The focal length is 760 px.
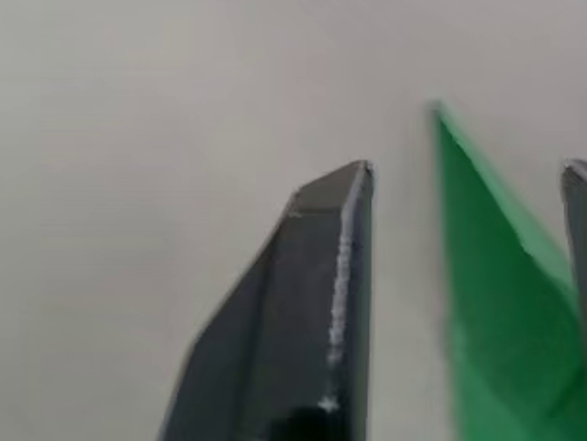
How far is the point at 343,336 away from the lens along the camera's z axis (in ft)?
0.217

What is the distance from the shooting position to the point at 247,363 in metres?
0.067

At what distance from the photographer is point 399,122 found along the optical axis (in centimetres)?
20.4

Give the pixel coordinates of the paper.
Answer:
[516, 336]

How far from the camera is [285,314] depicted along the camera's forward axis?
6.9 cm
